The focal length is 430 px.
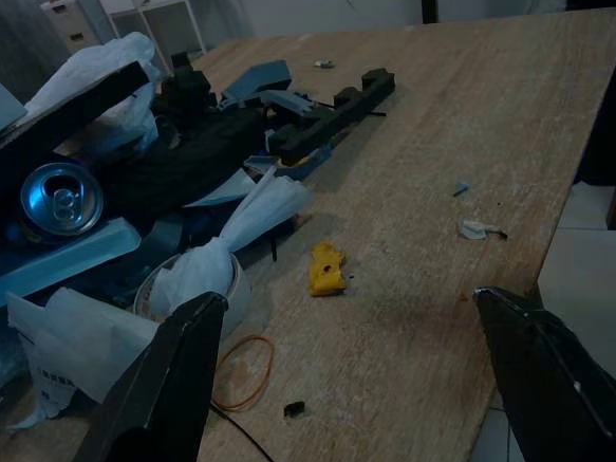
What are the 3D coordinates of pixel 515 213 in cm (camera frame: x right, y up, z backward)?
(14.8, 1.3, -30.6)

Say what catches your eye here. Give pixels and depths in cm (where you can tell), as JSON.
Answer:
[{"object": "white twisted wrapper", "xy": [240, 236], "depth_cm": 31.8}, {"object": "loose rubber band", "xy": [244, 357]}]

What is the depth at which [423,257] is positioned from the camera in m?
0.298

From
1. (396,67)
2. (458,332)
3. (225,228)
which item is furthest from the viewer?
(396,67)

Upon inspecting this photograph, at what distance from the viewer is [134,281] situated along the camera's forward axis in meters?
0.332

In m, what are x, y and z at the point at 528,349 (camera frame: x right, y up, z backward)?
(0.044, -0.024, -0.084)

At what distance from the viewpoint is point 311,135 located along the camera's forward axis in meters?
0.394

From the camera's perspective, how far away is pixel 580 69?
1.398 feet

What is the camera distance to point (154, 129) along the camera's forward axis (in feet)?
1.435

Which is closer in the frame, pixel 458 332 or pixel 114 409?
pixel 114 409

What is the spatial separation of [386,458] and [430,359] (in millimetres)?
59

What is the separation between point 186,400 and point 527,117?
0.402 metres

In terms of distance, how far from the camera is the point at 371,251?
12.41 inches

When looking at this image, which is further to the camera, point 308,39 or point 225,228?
point 308,39

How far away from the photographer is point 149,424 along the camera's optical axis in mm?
66

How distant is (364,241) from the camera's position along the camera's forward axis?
0.325 metres

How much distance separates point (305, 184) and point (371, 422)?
23.2 cm

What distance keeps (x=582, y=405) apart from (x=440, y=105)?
0.419 metres
